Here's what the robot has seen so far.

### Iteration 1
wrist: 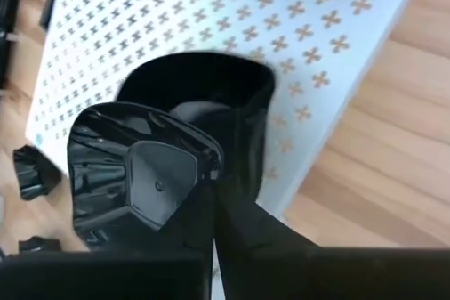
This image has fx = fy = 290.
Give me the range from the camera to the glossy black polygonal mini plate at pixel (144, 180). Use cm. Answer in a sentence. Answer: Its depth is about 11.9 cm.

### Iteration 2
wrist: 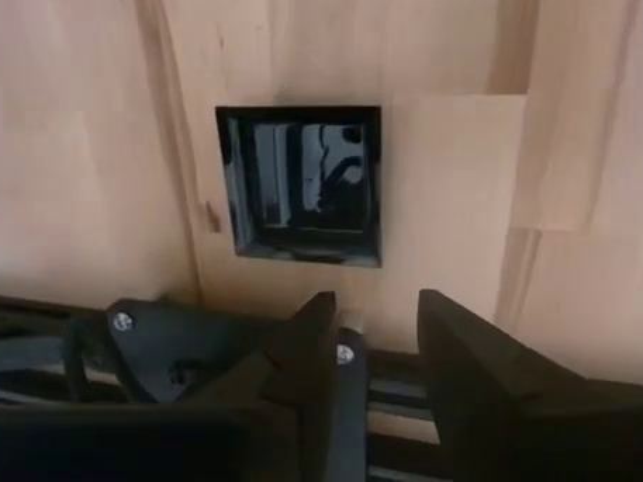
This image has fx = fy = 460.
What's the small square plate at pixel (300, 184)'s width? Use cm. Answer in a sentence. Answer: My estimate is 5.9 cm.

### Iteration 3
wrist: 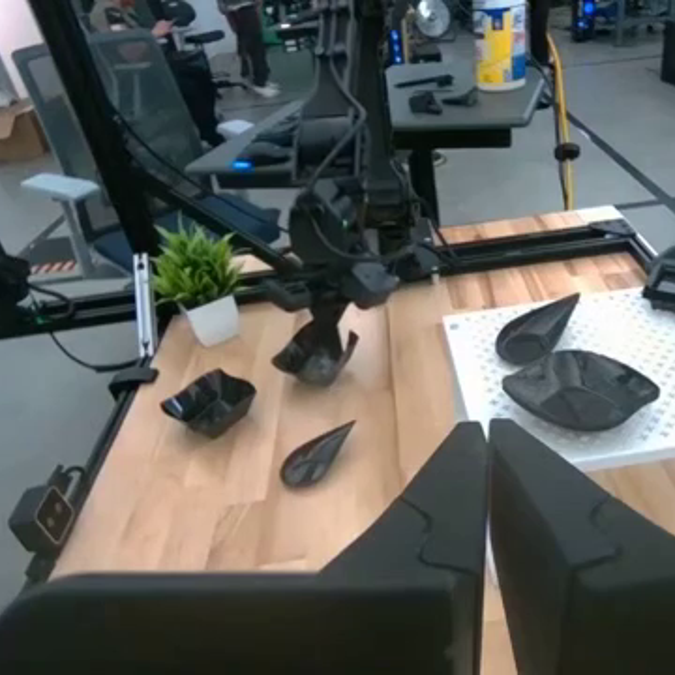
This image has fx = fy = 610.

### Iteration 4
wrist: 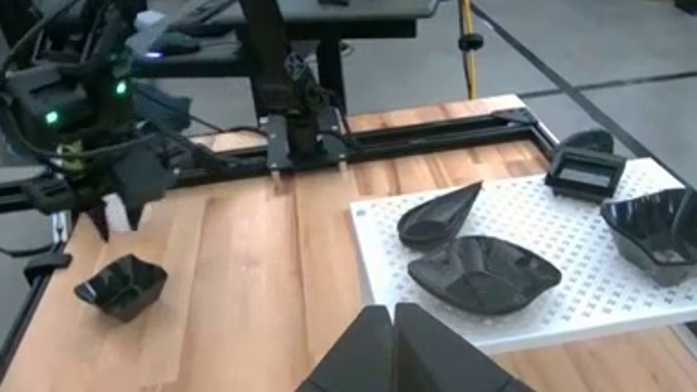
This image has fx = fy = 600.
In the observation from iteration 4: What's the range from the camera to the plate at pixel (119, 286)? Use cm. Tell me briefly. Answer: Somewhere near 68.6 cm.
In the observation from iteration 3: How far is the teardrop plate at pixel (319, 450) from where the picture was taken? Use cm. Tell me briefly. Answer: Close to 62.8 cm.
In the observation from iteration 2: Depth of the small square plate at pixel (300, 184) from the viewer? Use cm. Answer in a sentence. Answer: The depth is 17.2 cm.
